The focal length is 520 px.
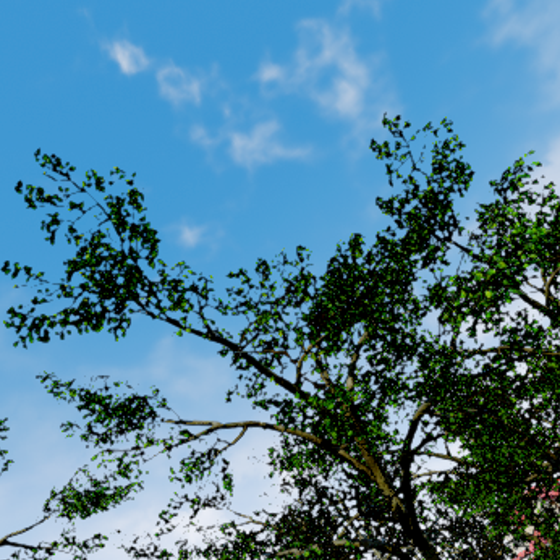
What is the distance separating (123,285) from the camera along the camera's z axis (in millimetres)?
11239

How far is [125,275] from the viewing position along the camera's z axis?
448 inches

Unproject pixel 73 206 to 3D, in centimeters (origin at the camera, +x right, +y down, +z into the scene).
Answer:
(-433, -152, 1056)

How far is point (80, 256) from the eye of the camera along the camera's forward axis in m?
10.8

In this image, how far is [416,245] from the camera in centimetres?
1493

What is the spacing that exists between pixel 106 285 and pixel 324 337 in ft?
21.2

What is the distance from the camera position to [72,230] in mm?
10910

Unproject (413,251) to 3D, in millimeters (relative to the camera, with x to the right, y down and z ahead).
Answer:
(3578, -750, 14401)

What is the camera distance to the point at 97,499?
68.6 feet

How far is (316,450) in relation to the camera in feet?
61.5

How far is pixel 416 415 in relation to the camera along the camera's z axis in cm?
1329

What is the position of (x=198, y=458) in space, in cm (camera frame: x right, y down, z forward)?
(-229, 489, 1392)

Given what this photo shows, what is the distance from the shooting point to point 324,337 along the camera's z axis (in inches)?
600
